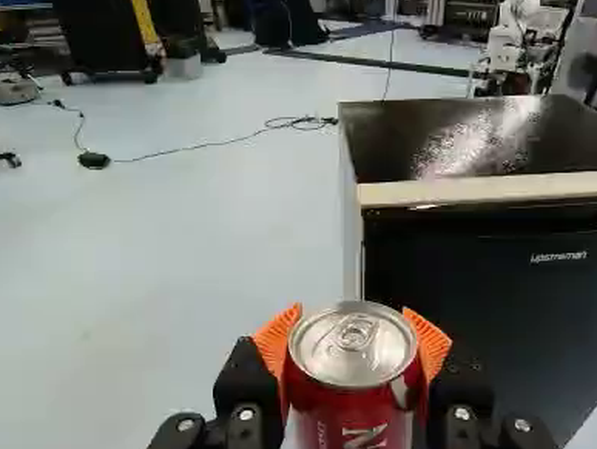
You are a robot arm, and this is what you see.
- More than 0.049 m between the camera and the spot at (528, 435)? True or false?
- True.
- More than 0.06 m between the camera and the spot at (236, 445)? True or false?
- True.
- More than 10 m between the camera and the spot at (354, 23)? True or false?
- False.
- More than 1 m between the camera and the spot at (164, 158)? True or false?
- True.
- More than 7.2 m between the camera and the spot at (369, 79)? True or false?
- False.
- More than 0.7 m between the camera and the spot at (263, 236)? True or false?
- True.
